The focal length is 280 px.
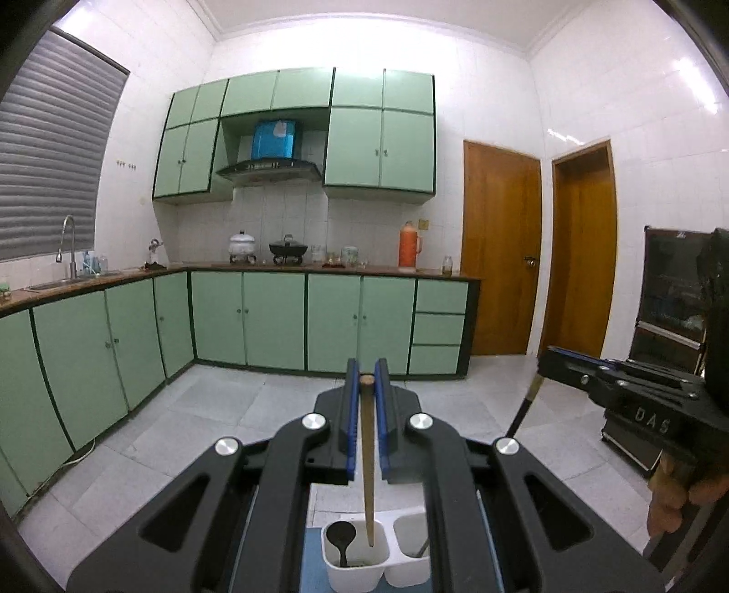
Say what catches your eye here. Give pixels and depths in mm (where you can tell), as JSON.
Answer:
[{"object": "black spoon", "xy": [341, 536], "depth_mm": 229}, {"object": "wooden chopstick", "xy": [368, 479]}, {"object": "dark cabinet", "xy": [670, 319]}, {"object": "metal spoon", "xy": [423, 548]}, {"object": "white two-part holder", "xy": [351, 575]}, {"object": "pale tiled floor", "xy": [205, 411], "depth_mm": 1339}]

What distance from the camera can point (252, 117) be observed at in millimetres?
1747

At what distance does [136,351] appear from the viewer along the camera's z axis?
1.188m

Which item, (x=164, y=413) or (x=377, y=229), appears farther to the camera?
(x=377, y=229)

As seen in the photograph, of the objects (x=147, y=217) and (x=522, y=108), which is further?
(x=522, y=108)

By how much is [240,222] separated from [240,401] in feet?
5.067

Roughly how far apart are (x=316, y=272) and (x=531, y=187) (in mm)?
2225

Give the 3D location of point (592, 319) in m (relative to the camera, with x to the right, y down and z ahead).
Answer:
(1.930, 0.177, 1.796)

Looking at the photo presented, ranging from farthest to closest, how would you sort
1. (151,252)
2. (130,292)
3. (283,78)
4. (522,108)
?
1. (522,108)
2. (151,252)
3. (283,78)
4. (130,292)

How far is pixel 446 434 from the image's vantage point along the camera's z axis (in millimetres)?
70

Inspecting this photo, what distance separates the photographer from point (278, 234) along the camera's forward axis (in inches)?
90.14

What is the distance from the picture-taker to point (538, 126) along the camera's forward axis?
2.142 m

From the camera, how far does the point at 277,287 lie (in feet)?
6.033

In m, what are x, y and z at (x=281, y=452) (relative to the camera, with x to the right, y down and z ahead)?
(-0.022, 0.040, 0.064)

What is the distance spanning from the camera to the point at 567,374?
12.3cm

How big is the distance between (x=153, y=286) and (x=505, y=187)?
116.34 inches

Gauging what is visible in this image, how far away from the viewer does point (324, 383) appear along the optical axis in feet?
6.181

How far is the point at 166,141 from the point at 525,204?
338.0 centimetres
